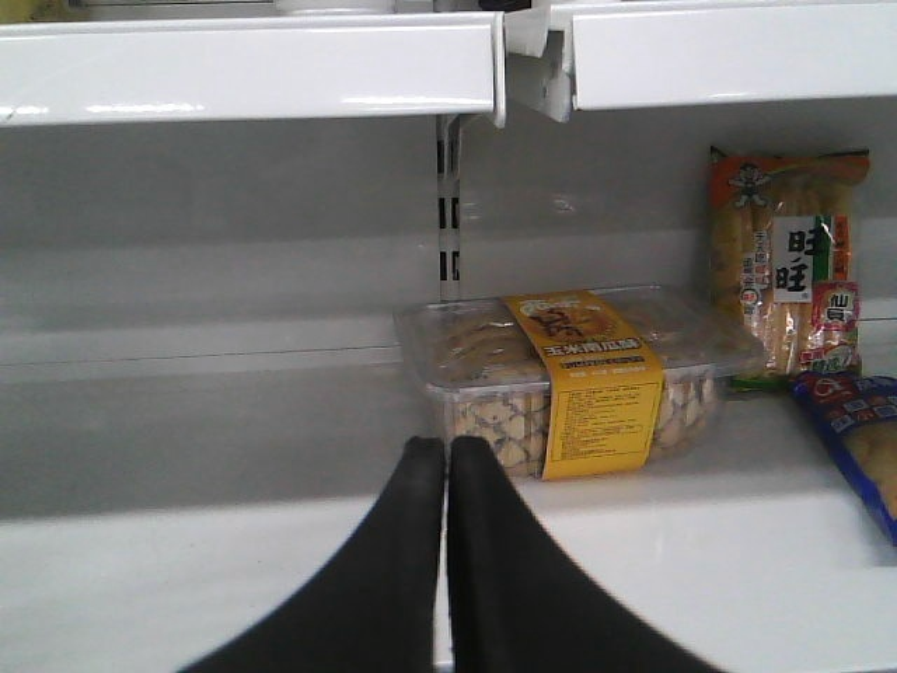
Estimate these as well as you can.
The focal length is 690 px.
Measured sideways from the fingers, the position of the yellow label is 8.2cm right.
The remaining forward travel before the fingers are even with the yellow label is 29.7cm.
